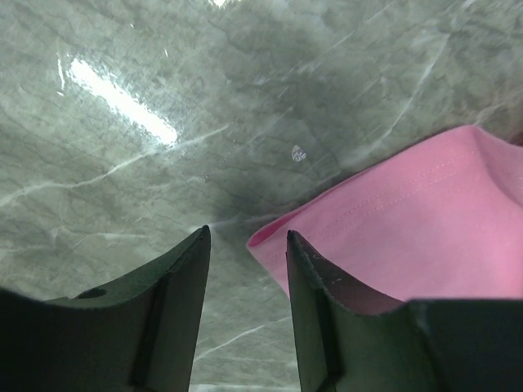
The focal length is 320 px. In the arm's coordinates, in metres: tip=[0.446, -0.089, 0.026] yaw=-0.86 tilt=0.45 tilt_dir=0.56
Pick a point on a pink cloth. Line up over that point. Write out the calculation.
Pink cloth: pixel (426, 224)
Going straight down, the gripper lands at: (246, 223)
Error right in the image ≈ 0.092 m
Error up in the image ≈ -0.001 m
Image right, in the arm's axes = (cos(yaw), sin(yaw)) = (cos(-0.86), sin(-0.86)) = (0.652, -0.758)
Image up, in the arm's axes = (-sin(yaw), cos(yaw)) = (0.758, 0.652)
Move = error right * image right + error up * image up = 0.092 * (0.652, -0.758) + (-0.001) * (0.758, 0.652) = (0.059, -0.070) m
New position = tip + move = (0.446, -0.089) + (0.059, -0.070) = (0.505, -0.159) m
Distance to move = sqrt(0.059^2 + (-0.070)^2) = 0.092 m
Already lined up (within 0.02 m)? 0.092 >= 0.02, so no
